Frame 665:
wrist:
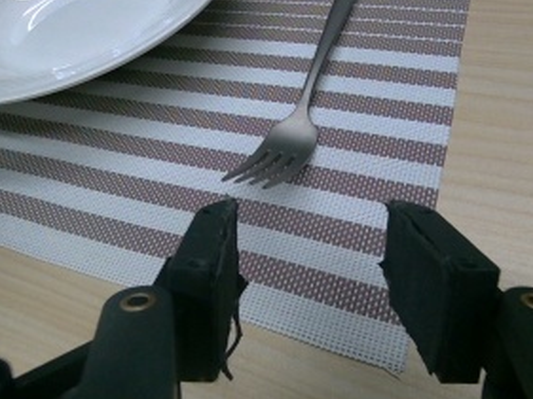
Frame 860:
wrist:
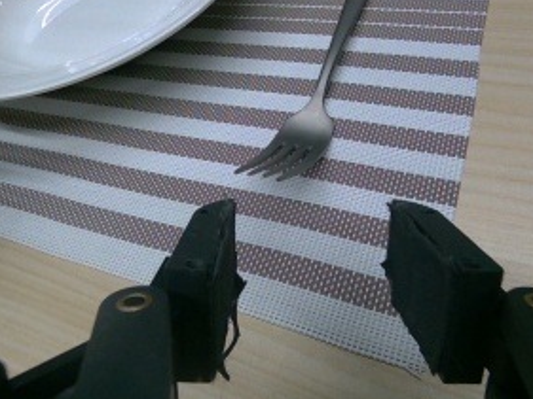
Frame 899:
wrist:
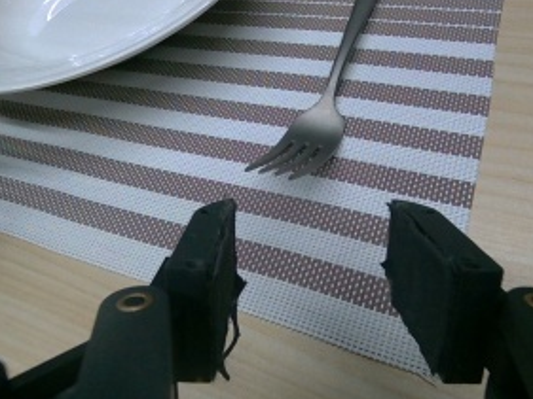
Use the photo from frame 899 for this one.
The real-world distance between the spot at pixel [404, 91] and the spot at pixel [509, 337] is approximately 138 mm.
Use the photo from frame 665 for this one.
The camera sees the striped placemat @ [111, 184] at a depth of 190 mm.
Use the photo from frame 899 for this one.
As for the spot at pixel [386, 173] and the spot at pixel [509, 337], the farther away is the spot at pixel [386, 173].
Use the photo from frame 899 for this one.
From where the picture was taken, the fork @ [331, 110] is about 178 mm away.
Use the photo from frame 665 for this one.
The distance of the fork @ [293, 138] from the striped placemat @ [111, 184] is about 86 mm.
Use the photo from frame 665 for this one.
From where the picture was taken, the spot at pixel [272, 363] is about 134 mm away.
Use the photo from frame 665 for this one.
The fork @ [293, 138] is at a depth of 182 mm.
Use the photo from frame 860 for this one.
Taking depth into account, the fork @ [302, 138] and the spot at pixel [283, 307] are 72 mm apart.
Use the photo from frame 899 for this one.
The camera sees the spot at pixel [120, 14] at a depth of 249 mm.
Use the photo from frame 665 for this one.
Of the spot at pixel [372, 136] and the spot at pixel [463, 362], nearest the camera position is the spot at pixel [463, 362].
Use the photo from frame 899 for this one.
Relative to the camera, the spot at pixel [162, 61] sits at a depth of 227 mm.
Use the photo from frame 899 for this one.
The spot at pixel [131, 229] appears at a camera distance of 167 mm.
